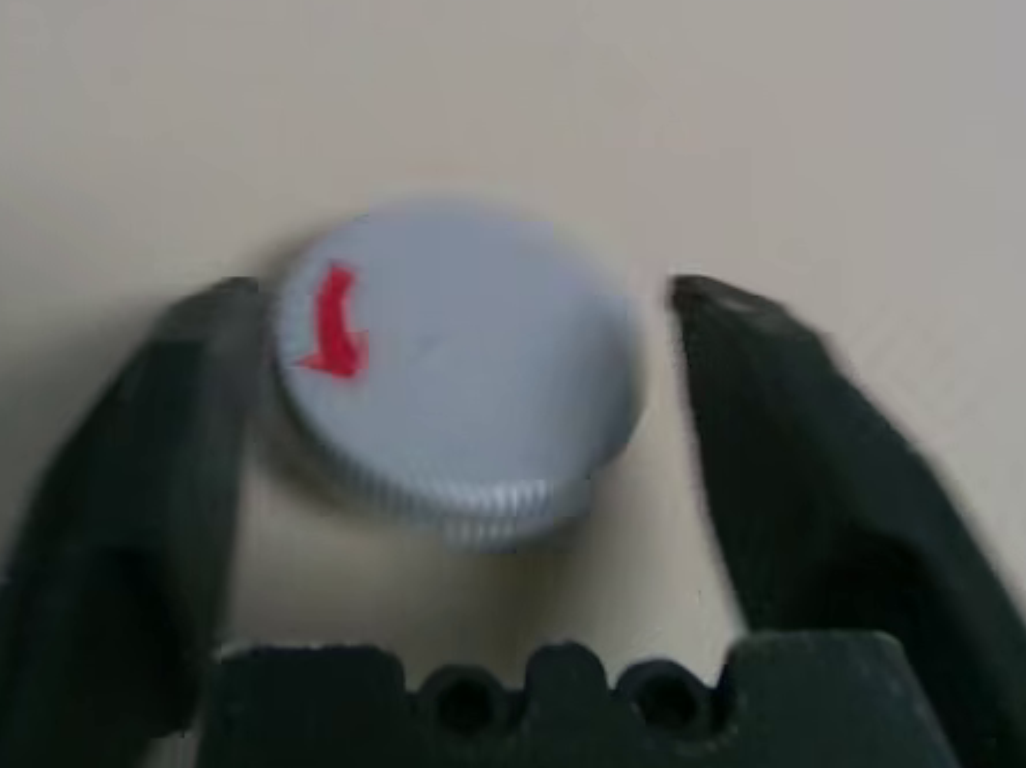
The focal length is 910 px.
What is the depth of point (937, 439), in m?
0.14
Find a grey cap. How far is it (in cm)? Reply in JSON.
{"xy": [459, 360], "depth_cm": 11.6}
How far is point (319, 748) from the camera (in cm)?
5.7
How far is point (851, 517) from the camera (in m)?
0.07
